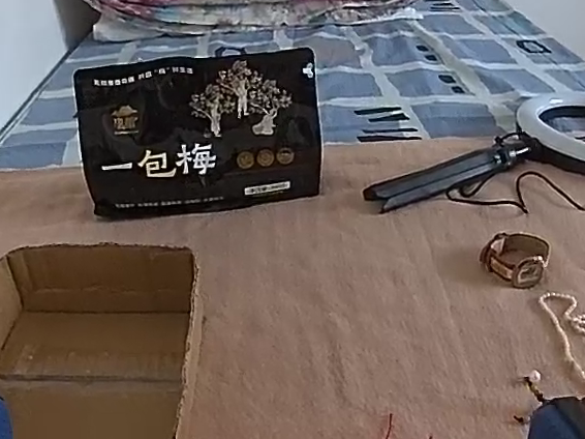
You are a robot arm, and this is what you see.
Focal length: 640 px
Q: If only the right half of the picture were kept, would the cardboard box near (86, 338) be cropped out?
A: yes
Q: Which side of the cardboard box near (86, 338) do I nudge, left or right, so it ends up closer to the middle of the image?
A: left
